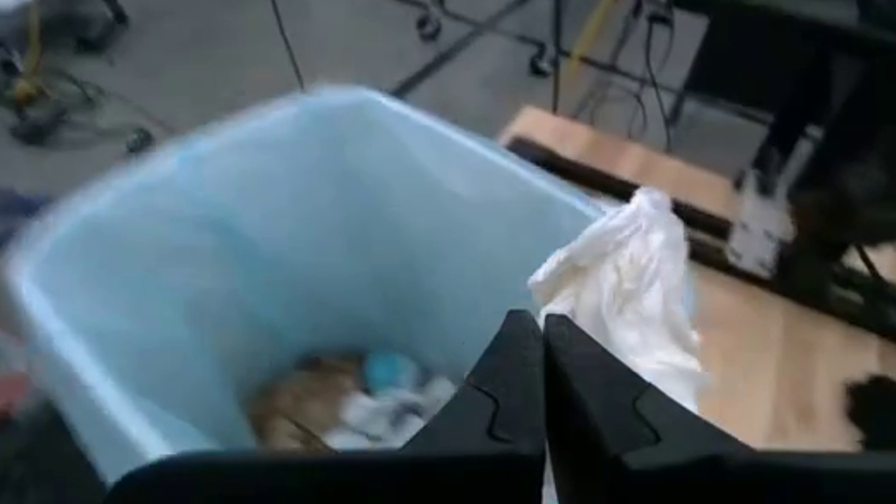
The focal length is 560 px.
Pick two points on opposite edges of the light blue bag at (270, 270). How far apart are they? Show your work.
Actual size ≈ 20.9 cm
Edges: (30, 350), (553, 178)
Size in the image = √((553 − 30)² + (350 − 178)²) = 551 px
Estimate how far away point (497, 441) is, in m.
0.060
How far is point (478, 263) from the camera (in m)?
0.288
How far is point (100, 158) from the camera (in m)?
1.831
